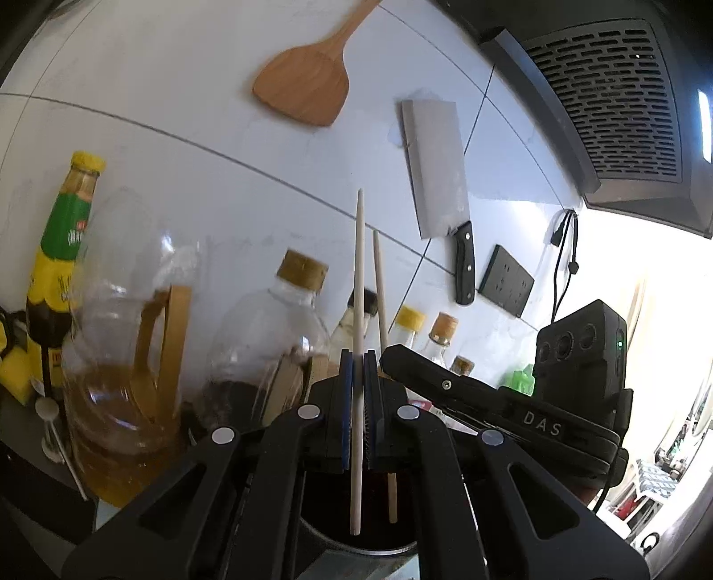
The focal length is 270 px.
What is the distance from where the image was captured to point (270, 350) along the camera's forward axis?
0.168m

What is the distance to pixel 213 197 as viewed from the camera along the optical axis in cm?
22.5

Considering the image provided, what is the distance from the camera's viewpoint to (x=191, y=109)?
0.187 meters

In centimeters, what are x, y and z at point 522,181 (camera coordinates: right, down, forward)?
(30.5, -19.9, 40.5)

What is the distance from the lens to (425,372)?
141 mm

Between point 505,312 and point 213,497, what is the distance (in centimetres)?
53.3

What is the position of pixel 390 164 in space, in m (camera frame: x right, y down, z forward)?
(0.041, -0.145, 0.293)

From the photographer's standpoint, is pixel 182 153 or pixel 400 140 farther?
pixel 400 140

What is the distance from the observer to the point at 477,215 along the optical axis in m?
0.373

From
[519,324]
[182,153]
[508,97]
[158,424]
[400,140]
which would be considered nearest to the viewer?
[158,424]

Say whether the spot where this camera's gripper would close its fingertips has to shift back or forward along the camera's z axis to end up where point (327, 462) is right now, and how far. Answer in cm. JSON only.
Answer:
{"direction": "back", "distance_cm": 6.8}

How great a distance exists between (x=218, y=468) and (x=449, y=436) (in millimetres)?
61

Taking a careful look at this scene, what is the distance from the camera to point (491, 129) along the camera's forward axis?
344mm

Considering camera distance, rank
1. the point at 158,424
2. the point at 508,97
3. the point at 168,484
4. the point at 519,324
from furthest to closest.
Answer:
1. the point at 519,324
2. the point at 508,97
3. the point at 158,424
4. the point at 168,484

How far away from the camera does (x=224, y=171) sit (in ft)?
0.729

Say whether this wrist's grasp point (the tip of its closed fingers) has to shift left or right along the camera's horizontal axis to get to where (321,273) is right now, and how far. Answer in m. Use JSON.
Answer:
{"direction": "left", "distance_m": 0.024}

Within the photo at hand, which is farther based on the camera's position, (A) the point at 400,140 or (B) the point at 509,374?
(B) the point at 509,374

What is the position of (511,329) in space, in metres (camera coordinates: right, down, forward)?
(0.323, 0.080, 0.500)

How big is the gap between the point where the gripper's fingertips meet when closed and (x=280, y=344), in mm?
61

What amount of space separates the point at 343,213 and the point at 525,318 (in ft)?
1.550

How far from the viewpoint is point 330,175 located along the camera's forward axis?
0.268 metres

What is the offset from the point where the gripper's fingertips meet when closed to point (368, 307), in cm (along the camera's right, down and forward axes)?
(1.3, -1.8, 13.4)

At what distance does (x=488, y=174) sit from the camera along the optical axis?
1.194 ft

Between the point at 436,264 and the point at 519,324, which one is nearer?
the point at 436,264

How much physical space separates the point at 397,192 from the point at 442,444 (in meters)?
0.291

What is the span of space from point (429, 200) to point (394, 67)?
0.183 m

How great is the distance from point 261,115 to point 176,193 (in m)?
0.111
